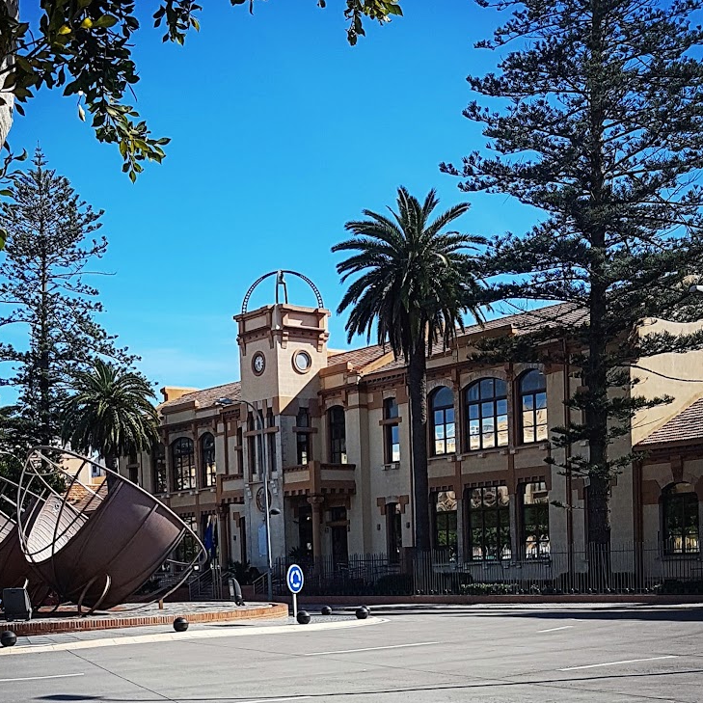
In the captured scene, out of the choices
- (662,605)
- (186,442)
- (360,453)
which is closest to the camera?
(662,605)

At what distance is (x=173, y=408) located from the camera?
6501 cm

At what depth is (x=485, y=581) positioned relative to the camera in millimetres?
47185

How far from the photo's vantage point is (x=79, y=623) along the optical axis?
25804 mm

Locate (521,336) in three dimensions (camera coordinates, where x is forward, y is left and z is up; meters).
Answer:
(43.17, -6.05, 0.55)

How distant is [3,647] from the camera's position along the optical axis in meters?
22.6

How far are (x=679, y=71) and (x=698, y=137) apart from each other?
2284 millimetres

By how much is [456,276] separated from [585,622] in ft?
65.0

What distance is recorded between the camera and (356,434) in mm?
53943

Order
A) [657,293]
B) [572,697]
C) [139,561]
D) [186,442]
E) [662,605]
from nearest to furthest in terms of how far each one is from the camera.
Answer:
[572,697], [139,561], [662,605], [657,293], [186,442]

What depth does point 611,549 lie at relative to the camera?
1704 inches

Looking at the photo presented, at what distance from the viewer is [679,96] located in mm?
41120

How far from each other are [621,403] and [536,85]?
458 inches

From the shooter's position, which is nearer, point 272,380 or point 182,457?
point 272,380

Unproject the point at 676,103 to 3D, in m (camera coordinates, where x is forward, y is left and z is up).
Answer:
(41.08, -10.93, 8.35)

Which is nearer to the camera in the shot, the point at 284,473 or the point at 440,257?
the point at 440,257

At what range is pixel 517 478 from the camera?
46597 millimetres

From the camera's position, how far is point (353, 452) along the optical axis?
54.0 meters

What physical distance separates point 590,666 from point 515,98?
97.2 ft

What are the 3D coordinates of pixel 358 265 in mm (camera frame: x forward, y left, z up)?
(45511, -249, 3247)

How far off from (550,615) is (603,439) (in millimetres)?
11187

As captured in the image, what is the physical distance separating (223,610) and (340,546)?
2500 cm

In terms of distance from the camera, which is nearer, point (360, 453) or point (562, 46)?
point (562, 46)
